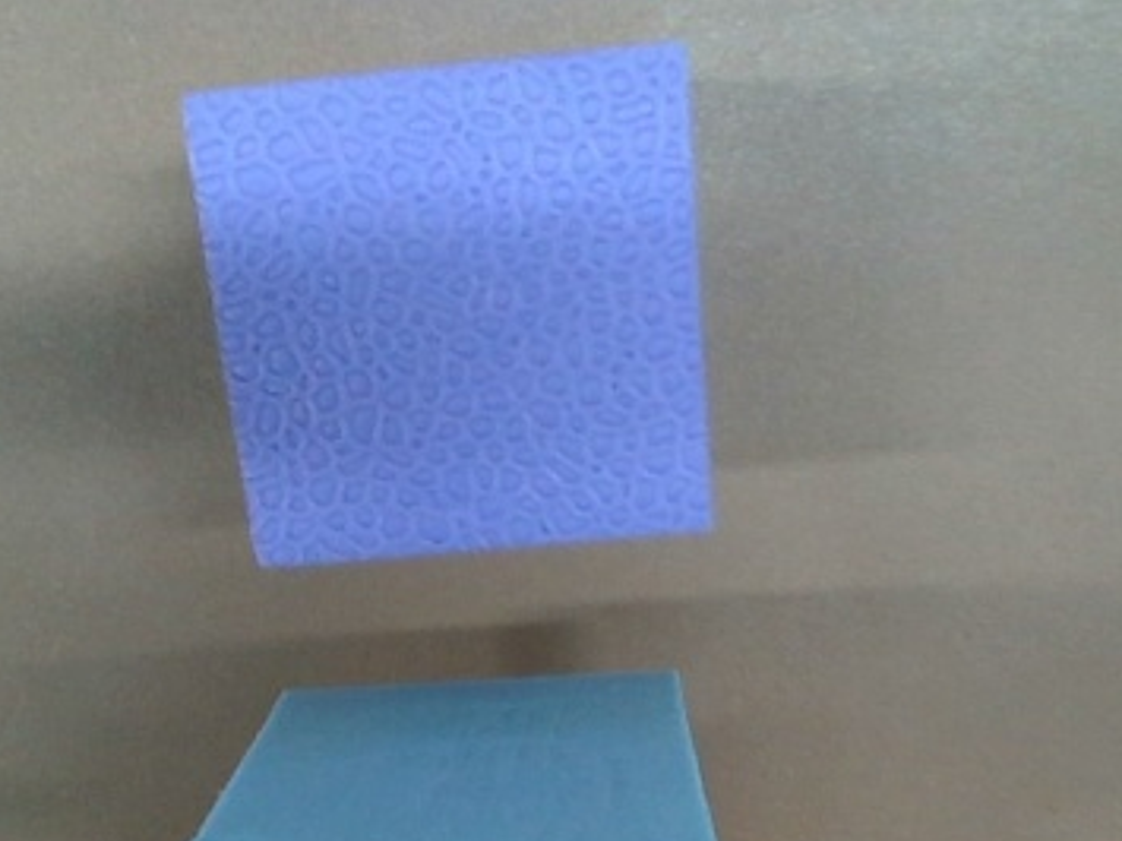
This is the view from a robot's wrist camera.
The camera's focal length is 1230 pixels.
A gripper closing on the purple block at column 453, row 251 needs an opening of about 2.4 in.
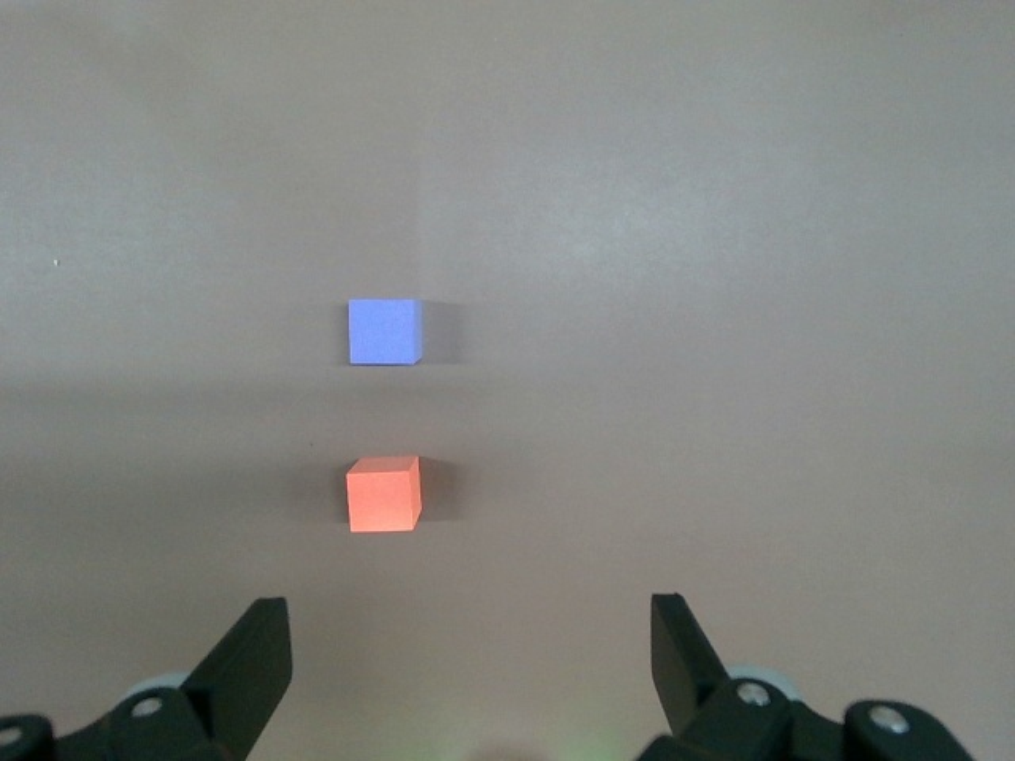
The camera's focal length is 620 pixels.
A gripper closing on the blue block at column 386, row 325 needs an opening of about 2.6 in.
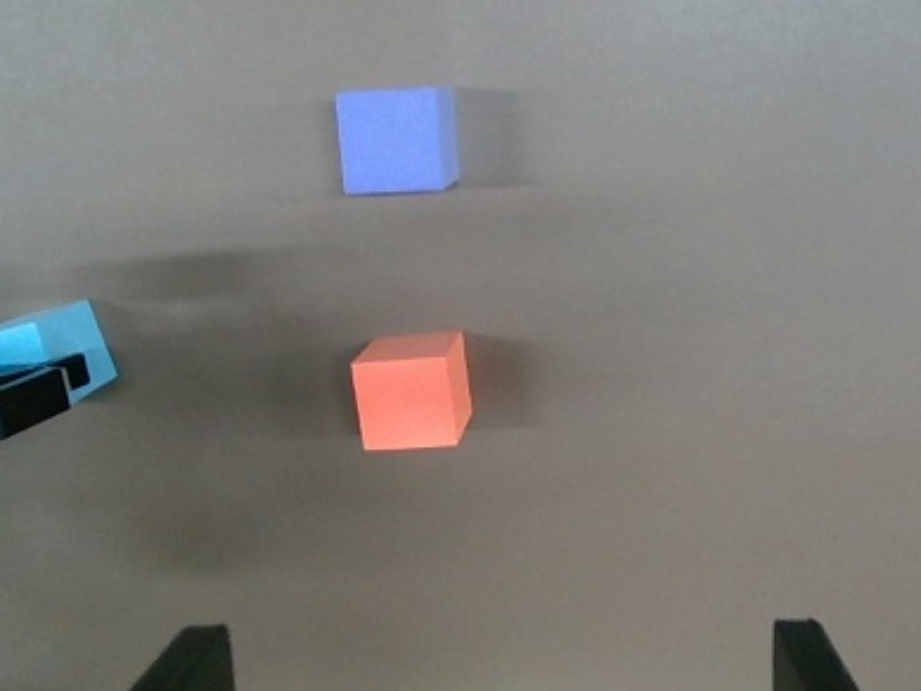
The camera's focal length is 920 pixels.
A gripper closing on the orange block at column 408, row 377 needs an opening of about 2.8 in.
